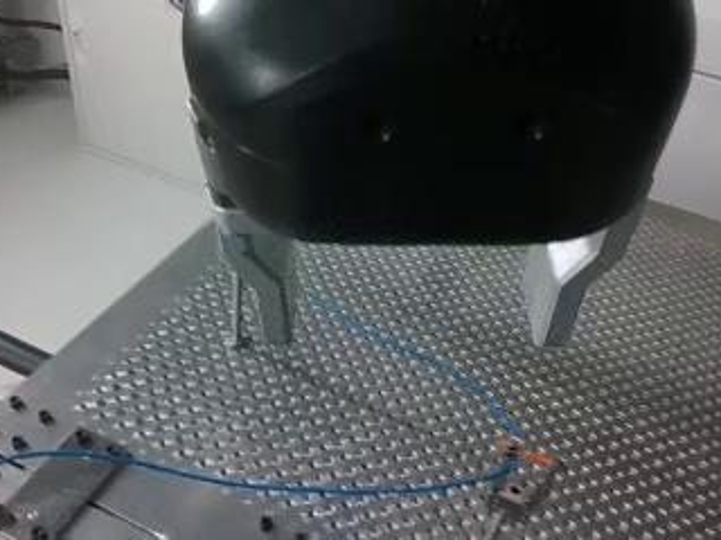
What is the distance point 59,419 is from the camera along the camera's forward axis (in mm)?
575

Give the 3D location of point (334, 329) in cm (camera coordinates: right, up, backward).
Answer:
(-2.7, -6.1, -69.8)

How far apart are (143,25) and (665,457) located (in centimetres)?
163.1

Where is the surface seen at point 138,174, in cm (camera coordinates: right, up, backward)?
(-67.1, 28.9, -208.1)

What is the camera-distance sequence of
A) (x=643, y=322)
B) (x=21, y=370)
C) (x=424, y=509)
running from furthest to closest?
(x=643, y=322), (x=21, y=370), (x=424, y=509)

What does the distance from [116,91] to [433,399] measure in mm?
1627

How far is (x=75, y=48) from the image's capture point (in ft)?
6.260

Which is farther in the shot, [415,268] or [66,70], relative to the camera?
[66,70]

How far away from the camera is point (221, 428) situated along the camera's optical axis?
1.933 feet

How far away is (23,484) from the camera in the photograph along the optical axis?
0.522 m

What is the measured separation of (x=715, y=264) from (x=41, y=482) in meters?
0.792

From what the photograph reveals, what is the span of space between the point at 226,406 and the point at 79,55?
162.9 centimetres

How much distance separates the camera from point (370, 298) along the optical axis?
74.0 centimetres

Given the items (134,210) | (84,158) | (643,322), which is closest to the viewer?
(643,322)

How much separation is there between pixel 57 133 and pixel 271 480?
6.415ft

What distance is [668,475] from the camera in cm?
61.0

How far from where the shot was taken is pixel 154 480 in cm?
54.4

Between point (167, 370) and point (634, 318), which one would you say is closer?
point (167, 370)

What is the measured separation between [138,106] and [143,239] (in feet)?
1.273

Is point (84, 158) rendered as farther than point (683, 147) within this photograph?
Yes

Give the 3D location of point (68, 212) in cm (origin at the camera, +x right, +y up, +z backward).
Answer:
(-80.8, 15.9, -190.8)

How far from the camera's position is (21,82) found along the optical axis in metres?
2.394

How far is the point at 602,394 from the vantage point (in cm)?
67.5
